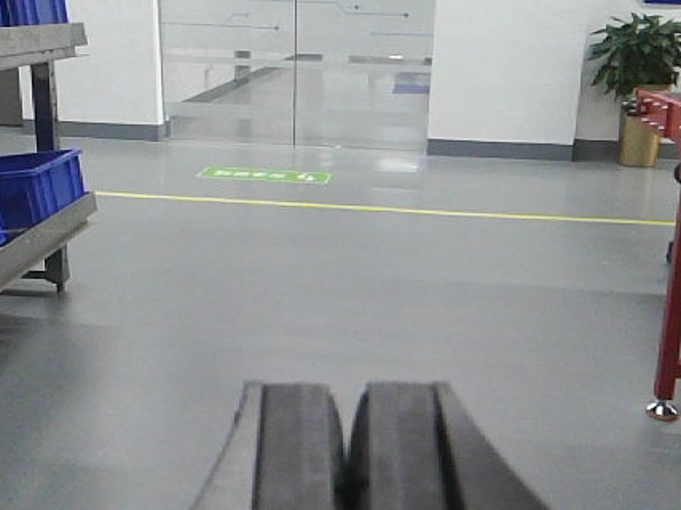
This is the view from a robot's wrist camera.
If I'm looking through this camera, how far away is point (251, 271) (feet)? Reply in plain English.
Approximately 9.7 ft.
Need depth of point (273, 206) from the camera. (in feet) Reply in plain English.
Somewhere near 12.6 ft.
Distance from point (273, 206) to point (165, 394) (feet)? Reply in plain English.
Best guess: 6.2 ft.
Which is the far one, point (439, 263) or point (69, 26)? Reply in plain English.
Point (439, 263) is further away.
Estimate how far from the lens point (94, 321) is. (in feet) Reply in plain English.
The depth is 8.2 ft.
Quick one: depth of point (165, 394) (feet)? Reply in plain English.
It's about 6.8 ft away.
